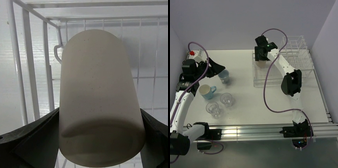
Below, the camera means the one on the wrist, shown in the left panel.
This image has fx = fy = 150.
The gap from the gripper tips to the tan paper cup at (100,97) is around 47 millimeters.
